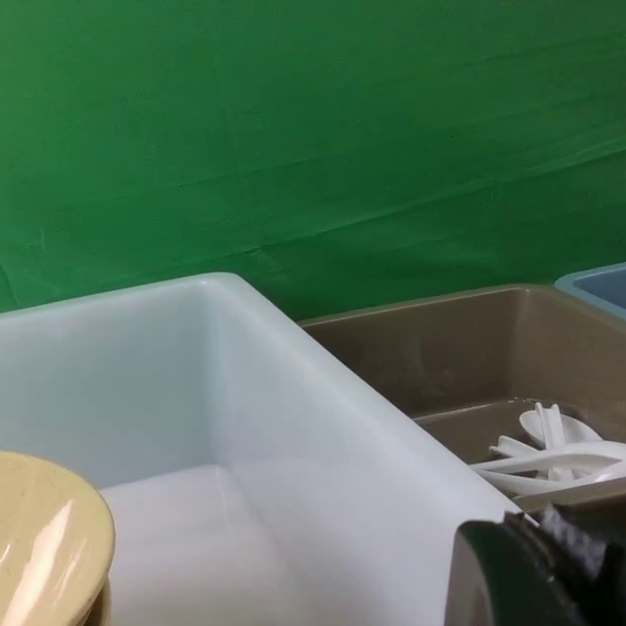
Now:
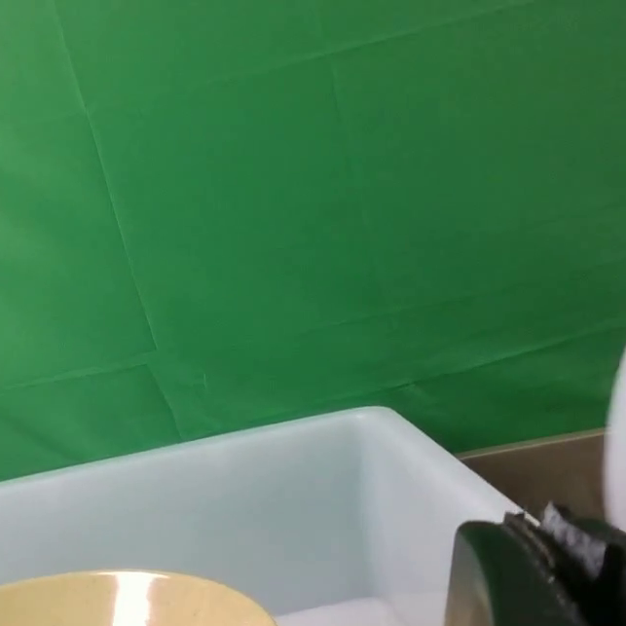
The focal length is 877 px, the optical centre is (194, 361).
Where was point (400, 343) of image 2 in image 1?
[248, 206]
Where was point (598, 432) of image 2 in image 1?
[438, 300]
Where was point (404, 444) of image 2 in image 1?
[248, 311]
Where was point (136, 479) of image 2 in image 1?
out of view
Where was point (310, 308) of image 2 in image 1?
[155, 165]
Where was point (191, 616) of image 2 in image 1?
[16, 495]
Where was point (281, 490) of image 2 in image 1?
[123, 359]
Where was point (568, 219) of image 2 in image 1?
[421, 79]
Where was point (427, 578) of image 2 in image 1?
[266, 446]
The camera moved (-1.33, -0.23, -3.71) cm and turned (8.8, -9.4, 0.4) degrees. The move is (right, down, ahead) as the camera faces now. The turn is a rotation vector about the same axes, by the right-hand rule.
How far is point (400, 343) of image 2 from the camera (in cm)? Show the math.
Same point in image 1: (248, 206)
Lens distortion: small
With the camera's turn undone = (248, 206) rotated by (-8.8, 9.4, -0.4) degrees = (393, 340)
Disparity in x = 393 - 400 = -7 px, too small to triangulate
Estimated depth ≈ 70.6 cm
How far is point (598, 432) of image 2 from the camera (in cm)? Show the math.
Same point in image 1: (438, 300)
Lens distortion: small
With the camera's turn undone = (438, 300) rotated by (-8.8, 9.4, -0.4) degrees = (603, 433)
Disparity in x = 603 - 598 = 5 px, too small to triangulate
Estimated depth ≈ 71.4 cm
